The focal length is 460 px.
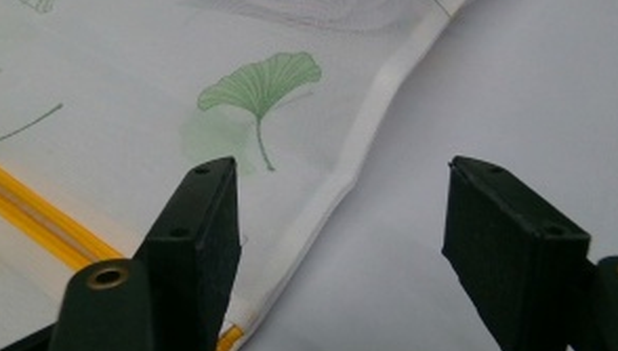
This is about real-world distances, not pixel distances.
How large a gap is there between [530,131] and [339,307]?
132 mm

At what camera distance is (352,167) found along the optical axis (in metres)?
0.174

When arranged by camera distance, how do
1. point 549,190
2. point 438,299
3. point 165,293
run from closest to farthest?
point 165,293 → point 438,299 → point 549,190

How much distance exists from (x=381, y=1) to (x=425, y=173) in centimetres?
10.1

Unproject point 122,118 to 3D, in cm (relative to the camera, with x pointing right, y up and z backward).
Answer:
(-8.0, 2.4, -19.4)

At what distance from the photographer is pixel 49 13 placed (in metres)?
0.236

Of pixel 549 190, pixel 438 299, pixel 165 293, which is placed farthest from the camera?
pixel 549 190

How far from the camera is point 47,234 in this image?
0.523ft

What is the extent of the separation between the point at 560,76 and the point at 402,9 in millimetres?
95

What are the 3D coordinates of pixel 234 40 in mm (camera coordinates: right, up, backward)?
(-36, 65, -219)

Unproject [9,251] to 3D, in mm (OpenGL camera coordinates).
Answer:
(-102, -26, -154)

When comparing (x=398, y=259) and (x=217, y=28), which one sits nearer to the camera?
(x=398, y=259)

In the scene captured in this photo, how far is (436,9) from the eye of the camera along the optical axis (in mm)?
212

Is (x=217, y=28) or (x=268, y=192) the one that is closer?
(x=268, y=192)

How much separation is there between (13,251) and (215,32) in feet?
0.431

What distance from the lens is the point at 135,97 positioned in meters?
0.201

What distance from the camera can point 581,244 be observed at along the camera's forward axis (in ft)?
0.228

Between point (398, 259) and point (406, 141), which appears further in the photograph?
point (406, 141)

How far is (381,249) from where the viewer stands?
0.168 meters

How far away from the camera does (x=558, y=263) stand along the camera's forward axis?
0.071 metres

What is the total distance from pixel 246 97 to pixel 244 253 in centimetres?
7.1

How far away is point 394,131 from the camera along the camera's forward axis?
0.208 meters

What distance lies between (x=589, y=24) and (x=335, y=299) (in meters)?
0.257
